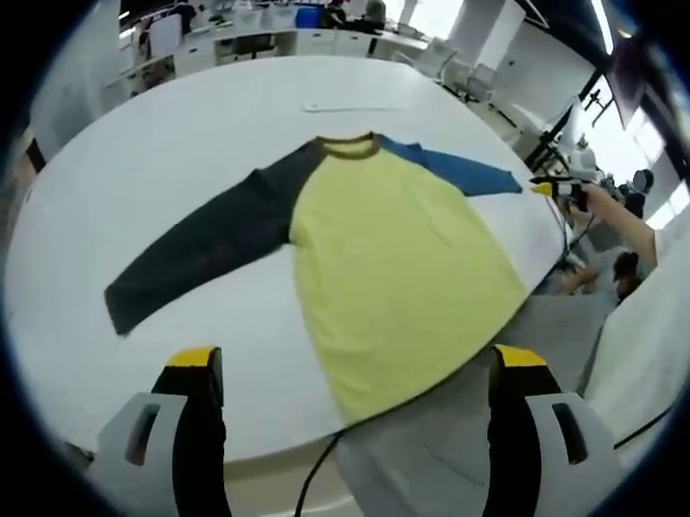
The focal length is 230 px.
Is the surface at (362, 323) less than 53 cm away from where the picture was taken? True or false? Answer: true
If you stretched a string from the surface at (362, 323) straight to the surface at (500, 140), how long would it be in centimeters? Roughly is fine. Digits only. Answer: 87
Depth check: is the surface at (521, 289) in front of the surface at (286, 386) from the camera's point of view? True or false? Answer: false
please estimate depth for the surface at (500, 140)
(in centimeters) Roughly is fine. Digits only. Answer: 67
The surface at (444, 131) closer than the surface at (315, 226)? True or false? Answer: false
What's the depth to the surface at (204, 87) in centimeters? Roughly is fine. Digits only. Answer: 48
